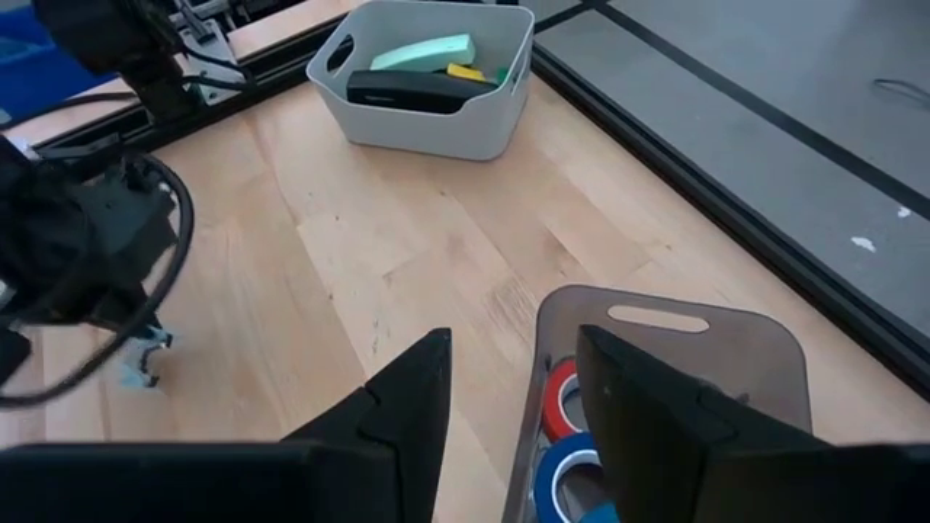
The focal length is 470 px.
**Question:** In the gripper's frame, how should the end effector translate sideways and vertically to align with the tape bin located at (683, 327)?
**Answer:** 12.6 centimetres right, 8.5 centimetres down.

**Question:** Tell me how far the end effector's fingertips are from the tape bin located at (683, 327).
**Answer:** 22.6 centimetres.

